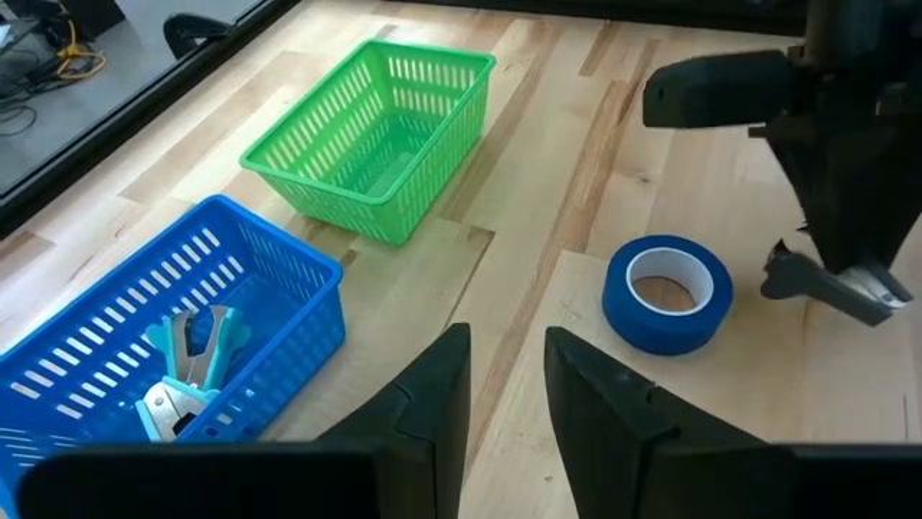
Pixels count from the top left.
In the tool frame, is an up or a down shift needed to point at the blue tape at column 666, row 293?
down
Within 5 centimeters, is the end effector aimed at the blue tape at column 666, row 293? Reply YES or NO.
NO
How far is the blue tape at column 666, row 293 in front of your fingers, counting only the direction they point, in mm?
141 millimeters
